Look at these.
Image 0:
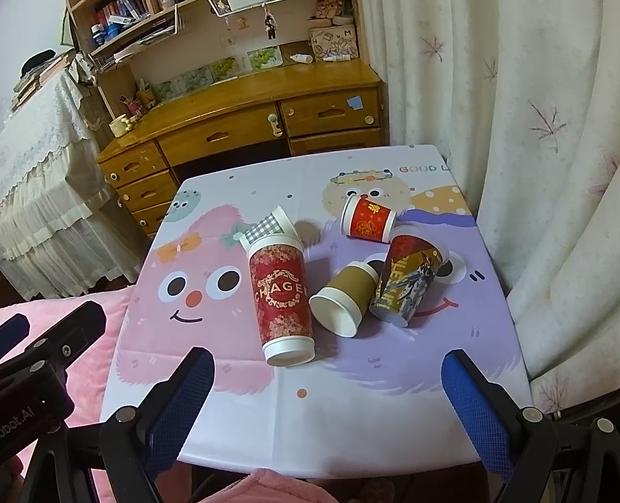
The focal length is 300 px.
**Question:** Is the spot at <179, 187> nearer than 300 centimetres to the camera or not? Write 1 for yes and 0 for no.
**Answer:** 1

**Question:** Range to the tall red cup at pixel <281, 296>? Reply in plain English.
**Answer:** Relative to the camera, the tall red cup at pixel <281, 296> sits at a depth of 38.6 centimetres.

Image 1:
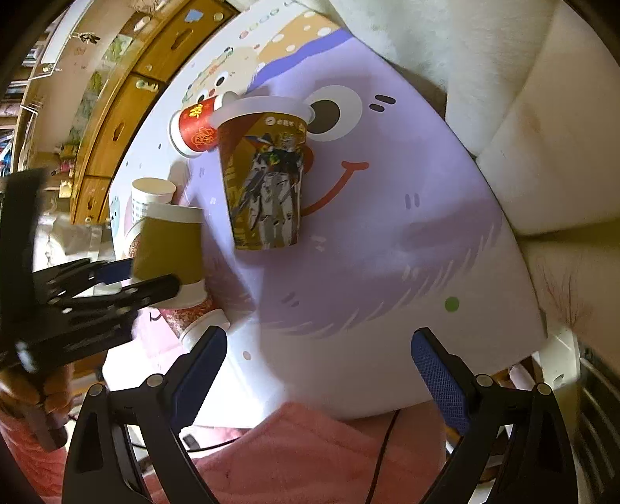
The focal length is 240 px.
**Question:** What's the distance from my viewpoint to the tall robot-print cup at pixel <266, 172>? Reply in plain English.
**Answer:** The depth of the tall robot-print cup at pixel <266, 172> is 16.9 centimetres.

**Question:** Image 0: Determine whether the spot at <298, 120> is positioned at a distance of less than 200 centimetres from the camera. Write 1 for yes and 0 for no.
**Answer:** 1

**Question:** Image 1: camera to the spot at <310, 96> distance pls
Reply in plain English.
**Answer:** The range from the camera to the spot at <310, 96> is 22.2 centimetres.

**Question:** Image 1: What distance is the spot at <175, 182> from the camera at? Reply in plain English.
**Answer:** The camera's distance to the spot at <175, 182> comes out to 33.2 centimetres.

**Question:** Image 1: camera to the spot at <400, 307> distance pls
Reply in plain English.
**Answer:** The spot at <400, 307> lies at roughly 18.9 centimetres from the camera.

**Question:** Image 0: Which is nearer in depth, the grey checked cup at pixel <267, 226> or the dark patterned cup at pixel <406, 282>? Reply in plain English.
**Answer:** Comparing the grey checked cup at pixel <267, 226> with the dark patterned cup at pixel <406, 282>, the nearer to the camera is the dark patterned cup.

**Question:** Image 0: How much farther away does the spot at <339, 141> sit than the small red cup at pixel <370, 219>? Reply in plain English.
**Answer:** With the small red cup at pixel <370, 219> set to zero depth, the spot at <339, 141> sits at 61.2 centimetres.

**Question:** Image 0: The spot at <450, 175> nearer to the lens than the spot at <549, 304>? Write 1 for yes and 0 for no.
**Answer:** 0

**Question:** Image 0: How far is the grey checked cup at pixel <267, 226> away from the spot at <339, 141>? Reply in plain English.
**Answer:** Measured in 3D, the distance from the grey checked cup at pixel <267, 226> to the spot at <339, 141> is 72.9 centimetres.

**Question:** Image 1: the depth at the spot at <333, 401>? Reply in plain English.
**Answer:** Relative to the camera, the spot at <333, 401> sits at a depth of 21.9 centimetres.

